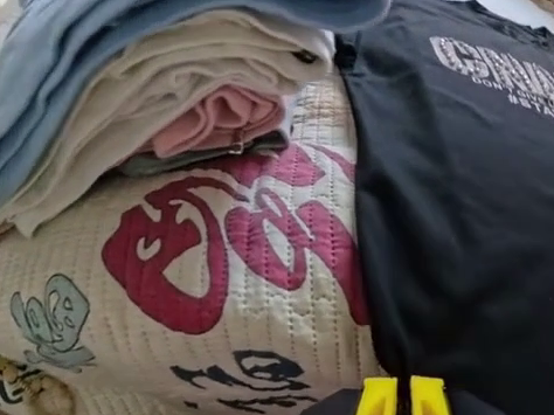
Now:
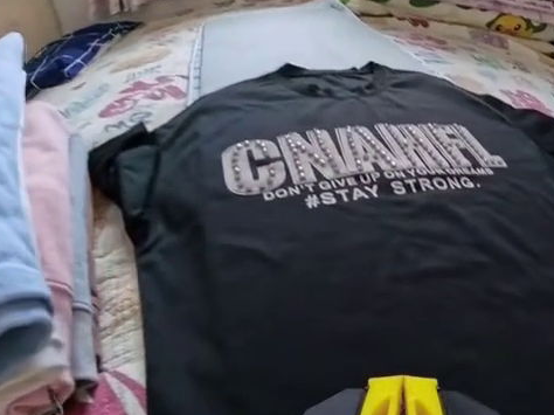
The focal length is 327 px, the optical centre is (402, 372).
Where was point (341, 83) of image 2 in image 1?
[521, 32]
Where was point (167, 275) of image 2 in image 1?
[376, 98]
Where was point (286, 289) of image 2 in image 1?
[498, 144]
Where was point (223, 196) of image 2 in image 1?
[436, 64]
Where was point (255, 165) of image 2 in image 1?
[461, 56]
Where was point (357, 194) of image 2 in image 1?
[546, 111]
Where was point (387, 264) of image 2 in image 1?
out of view
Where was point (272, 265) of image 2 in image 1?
[485, 125]
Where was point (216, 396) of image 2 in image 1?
[432, 189]
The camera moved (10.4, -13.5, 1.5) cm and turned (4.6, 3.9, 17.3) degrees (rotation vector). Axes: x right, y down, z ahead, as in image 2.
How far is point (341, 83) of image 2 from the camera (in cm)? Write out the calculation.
Match in image 1: (521, 32)
Lens distortion: too large to triangulate
Depth ≈ 41.7 cm
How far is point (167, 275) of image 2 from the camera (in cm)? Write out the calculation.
Match in image 1: (376, 98)
Lens distortion: too large to triangulate
Depth ≈ 25.2 cm
